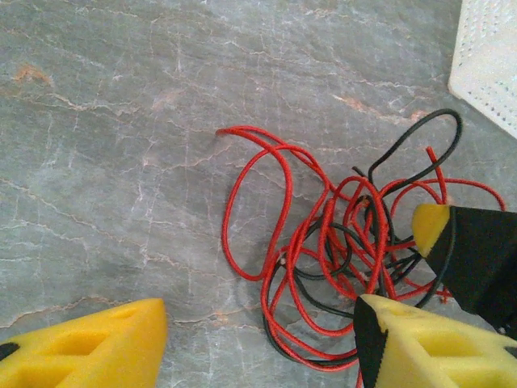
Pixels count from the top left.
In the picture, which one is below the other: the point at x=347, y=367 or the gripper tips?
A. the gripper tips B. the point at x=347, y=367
B.
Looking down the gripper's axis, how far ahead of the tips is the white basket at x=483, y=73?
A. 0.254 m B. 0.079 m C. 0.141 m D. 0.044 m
A.
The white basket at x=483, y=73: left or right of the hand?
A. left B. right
B.
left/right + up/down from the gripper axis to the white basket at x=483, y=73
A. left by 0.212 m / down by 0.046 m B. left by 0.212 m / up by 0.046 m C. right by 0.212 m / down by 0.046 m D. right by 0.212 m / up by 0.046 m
D.
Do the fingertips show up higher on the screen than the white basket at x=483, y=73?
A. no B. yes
A.
